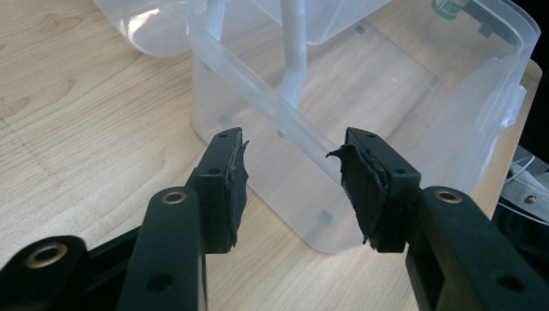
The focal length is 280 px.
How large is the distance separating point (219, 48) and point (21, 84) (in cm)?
18.0

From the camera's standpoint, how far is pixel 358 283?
0.212m

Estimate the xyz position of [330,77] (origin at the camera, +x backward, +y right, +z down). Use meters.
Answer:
(-0.316, 0.065, -0.088)

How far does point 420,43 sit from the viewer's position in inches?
16.00

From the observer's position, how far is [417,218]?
0.075 metres

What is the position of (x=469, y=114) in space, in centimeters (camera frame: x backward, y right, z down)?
(-23.1, 16.3, -3.3)

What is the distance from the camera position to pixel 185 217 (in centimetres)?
6.7

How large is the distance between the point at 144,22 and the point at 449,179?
0.961 ft

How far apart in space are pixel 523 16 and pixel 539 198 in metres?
0.194

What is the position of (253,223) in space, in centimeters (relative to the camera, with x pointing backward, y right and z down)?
(-21.2, -1.5, 5.2)

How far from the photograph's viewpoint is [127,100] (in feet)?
0.768

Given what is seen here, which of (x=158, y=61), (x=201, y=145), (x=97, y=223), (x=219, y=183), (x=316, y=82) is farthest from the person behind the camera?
(x=316, y=82)

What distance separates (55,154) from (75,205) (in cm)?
4.3

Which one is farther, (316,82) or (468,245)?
(316,82)

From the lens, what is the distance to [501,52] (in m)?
0.314

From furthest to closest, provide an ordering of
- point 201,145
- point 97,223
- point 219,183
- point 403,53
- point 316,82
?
point 403,53
point 316,82
point 201,145
point 97,223
point 219,183

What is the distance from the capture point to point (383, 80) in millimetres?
339

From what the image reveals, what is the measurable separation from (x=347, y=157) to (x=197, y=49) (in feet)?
0.349

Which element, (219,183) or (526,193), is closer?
(219,183)

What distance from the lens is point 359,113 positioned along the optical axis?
30.0cm

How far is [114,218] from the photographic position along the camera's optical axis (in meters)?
0.188

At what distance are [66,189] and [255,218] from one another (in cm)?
13.2

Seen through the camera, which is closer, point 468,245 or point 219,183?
point 468,245
